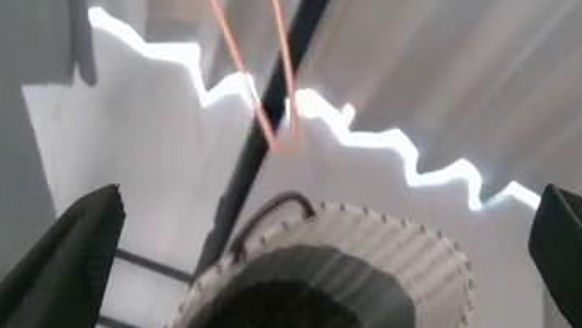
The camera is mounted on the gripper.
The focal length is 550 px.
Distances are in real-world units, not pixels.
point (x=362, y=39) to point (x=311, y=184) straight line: 0.36 metres
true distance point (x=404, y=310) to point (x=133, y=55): 0.91 metres
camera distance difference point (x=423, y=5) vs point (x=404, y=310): 0.16 metres
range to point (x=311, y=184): 1.36 metres
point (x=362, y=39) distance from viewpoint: 1.22 metres
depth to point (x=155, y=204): 1.22 metres
